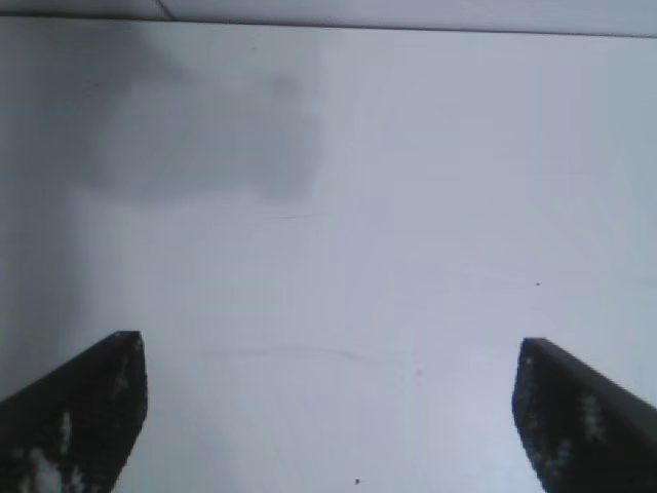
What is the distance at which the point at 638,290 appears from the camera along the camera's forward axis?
0.901 ft

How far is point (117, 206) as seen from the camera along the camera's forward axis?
0.892ft

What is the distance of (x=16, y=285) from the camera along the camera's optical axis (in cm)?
26.8

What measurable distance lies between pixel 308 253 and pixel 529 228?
0.379 feet

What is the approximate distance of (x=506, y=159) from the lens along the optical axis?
27.6 centimetres

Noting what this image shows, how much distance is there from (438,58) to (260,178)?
0.370 feet

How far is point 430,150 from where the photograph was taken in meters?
0.276

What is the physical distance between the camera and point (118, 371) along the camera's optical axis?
105 mm

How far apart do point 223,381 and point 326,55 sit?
17.7 cm

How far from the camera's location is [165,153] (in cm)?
27.3

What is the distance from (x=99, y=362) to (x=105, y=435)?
15 mm

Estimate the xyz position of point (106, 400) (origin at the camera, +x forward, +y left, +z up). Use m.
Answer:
(0.101, 0.043, -0.031)

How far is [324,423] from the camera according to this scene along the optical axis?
10.57 inches

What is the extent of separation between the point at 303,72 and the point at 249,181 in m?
0.064

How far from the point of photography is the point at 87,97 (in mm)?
274

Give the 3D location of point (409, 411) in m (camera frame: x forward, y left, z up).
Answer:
(0.269, -0.039, -0.090)

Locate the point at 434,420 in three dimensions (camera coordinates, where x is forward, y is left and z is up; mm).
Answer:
(270, -52, -94)

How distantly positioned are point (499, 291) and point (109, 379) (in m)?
0.214
